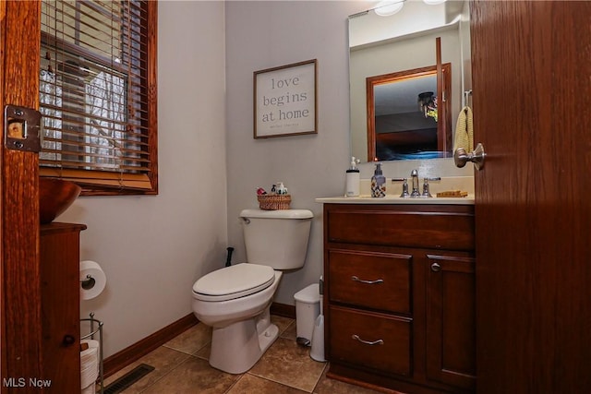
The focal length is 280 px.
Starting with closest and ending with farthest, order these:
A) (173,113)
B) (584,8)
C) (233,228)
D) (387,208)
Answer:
1. (584,8)
2. (387,208)
3. (173,113)
4. (233,228)

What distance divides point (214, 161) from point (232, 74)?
26.8 inches

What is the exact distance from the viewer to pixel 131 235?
1473 millimetres

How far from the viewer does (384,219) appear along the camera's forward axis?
120 cm

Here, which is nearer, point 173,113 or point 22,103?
point 22,103

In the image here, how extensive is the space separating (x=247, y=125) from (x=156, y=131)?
666 mm

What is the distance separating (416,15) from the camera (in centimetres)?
161

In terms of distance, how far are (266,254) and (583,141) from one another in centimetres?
153

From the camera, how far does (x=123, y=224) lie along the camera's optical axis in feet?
4.70

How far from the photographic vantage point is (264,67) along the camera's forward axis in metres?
2.01

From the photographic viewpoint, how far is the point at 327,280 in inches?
51.8

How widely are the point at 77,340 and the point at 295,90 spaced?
66.9 inches

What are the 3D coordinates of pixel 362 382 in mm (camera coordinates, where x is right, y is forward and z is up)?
(305, 1281, -846)

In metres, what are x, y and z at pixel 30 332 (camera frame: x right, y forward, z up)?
(-0.43, 0.46, -0.22)

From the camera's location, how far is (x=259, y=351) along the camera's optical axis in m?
1.50

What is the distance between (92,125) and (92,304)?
831 millimetres

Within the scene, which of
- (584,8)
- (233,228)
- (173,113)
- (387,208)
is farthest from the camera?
(233,228)

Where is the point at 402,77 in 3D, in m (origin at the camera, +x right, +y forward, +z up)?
(0.63, 1.65, 0.70)

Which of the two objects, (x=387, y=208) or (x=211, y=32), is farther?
(x=211, y=32)

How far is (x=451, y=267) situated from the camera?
1089 millimetres

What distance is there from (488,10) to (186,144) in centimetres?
163

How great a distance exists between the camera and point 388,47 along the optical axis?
168cm

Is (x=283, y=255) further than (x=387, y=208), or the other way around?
(x=283, y=255)
